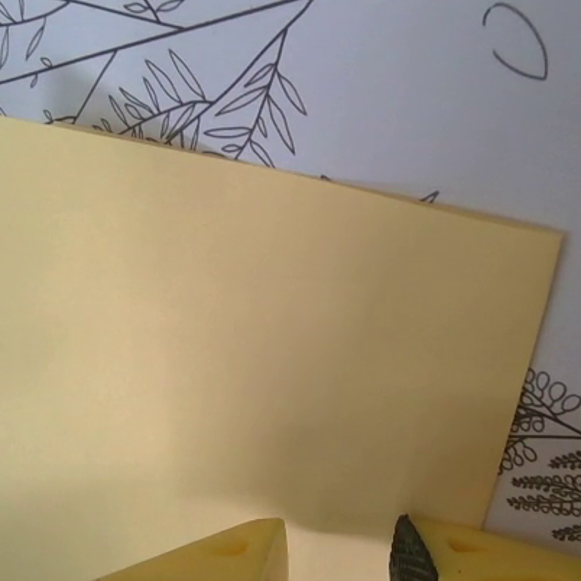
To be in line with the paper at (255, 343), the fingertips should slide 1.6 cm to the left.
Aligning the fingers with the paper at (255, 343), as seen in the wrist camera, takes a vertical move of 3.0 cm up.
